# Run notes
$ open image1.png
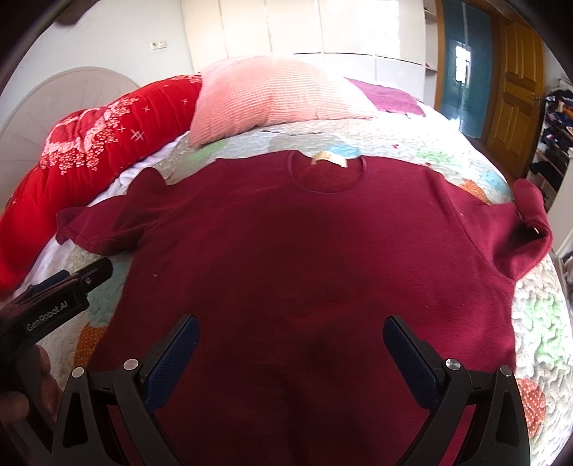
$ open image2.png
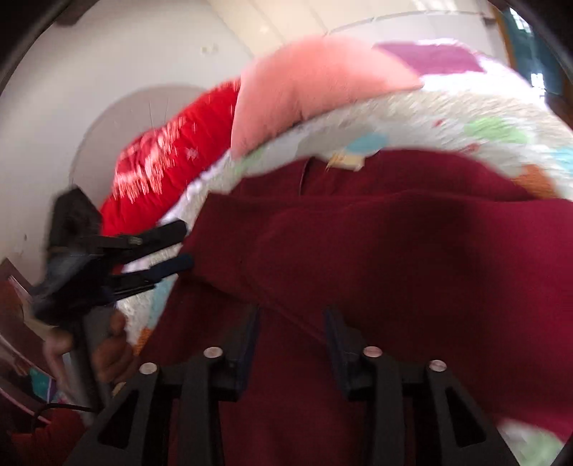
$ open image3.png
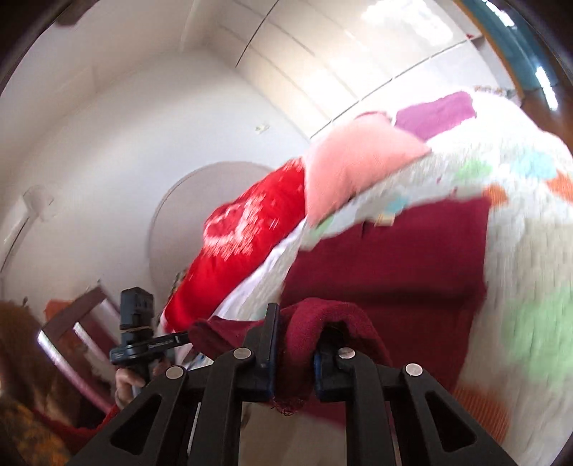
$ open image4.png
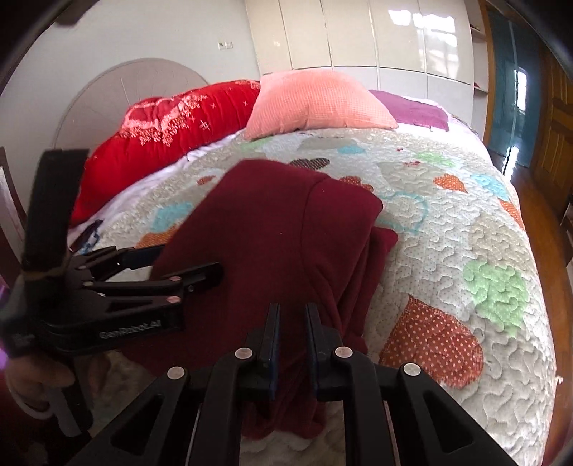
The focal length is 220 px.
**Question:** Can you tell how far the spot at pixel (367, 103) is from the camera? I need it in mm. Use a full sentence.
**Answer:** Seen from the camera, the spot at pixel (367, 103) lies at a depth of 441 millimetres.

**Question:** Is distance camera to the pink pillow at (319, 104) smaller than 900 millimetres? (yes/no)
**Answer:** yes

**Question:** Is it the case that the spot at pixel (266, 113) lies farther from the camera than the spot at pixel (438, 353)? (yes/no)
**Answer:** yes

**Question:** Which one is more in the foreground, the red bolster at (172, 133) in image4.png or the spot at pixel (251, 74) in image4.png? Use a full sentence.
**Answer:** Between the red bolster at (172, 133) in image4.png and the spot at pixel (251, 74) in image4.png, the one that comes first in depth is the red bolster at (172, 133) in image4.png.

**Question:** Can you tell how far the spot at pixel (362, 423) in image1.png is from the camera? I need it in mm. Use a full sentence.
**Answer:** The distance between the lens and the spot at pixel (362, 423) in image1.png is 88 millimetres.

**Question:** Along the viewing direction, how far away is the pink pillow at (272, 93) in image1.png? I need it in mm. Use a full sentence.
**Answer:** Seen from the camera, the pink pillow at (272, 93) in image1.png lies at a depth of 342 millimetres.

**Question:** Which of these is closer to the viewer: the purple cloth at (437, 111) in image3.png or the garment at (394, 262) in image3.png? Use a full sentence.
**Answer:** Between the purple cloth at (437, 111) in image3.png and the garment at (394, 262) in image3.png, the one more in the foreground is the garment.

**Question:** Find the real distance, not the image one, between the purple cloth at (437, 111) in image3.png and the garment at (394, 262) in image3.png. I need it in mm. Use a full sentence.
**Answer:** Measured in 3D, the distance from the purple cloth at (437, 111) in image3.png to the garment at (394, 262) in image3.png is 637 millimetres.

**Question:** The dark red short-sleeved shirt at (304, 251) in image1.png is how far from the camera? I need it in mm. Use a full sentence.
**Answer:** As far as I can tell, the dark red short-sleeved shirt at (304, 251) in image1.png is 173 millimetres from the camera.

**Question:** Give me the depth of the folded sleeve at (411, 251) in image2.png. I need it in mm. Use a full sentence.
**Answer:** The camera is separated from the folded sleeve at (411, 251) in image2.png by 109 millimetres.

